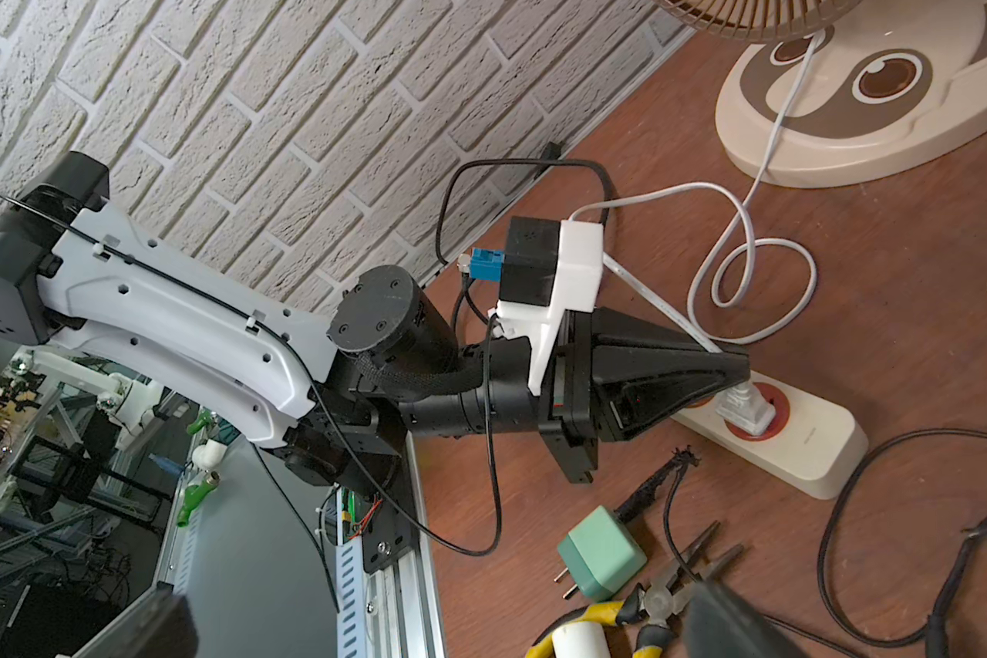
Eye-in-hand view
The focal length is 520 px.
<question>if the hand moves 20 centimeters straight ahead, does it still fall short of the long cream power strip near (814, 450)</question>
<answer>No</answer>
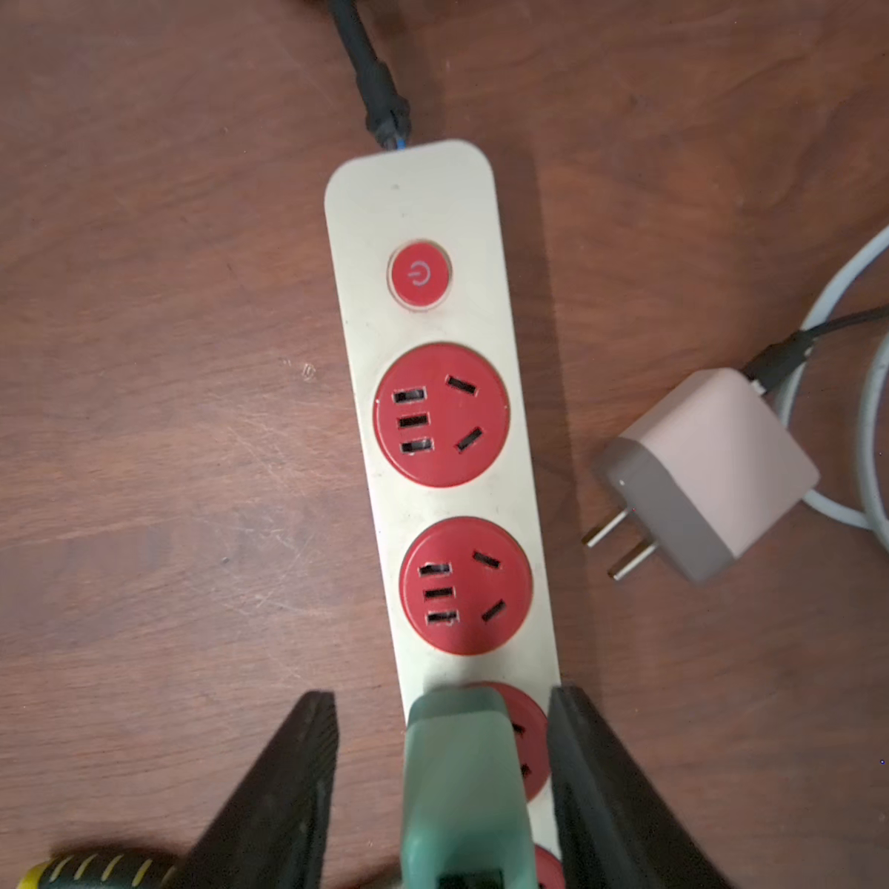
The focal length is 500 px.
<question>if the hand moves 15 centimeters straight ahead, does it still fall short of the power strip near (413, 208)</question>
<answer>No</answer>
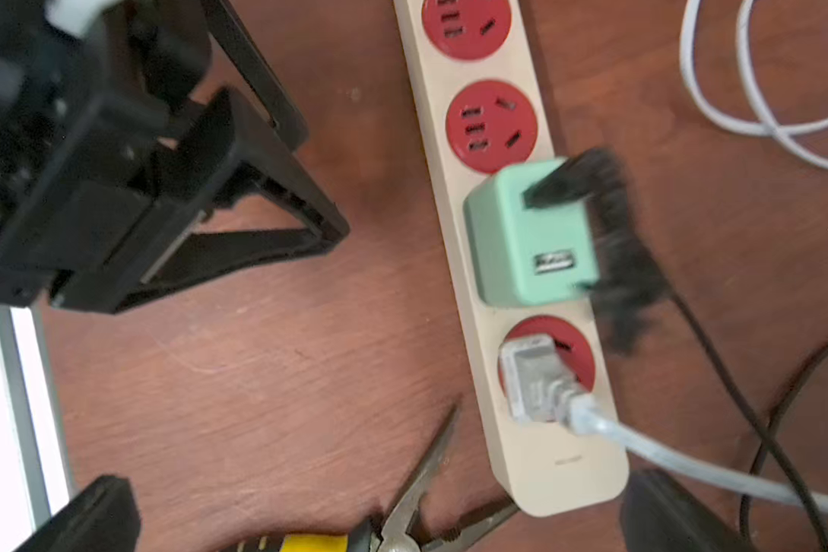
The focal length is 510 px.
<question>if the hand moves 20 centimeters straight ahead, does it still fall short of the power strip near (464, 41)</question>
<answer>No</answer>
